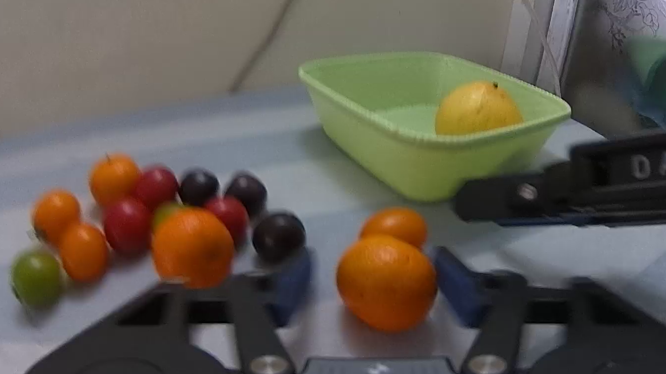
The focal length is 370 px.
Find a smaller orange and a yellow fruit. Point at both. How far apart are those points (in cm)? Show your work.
Smaller orange: pixel (394, 226), depth ≈ 17.2 cm
Yellow fruit: pixel (478, 109), depth ≈ 23.6 cm
Difference in the image plane ≈ 8.9 cm
Depth difference = 23.6 - 17.2 = 6.4 cm
Straight-line distance = √(difference in the image plane² + depth difference²) = √(8.9² + 6.4²) = 11.0 cm
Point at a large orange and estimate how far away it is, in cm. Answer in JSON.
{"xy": [386, 283], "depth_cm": 13.0}
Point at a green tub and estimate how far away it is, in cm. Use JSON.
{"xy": [394, 166], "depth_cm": 21.9}
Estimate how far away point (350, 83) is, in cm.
31.7
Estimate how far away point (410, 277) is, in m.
0.131
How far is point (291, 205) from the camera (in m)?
0.218
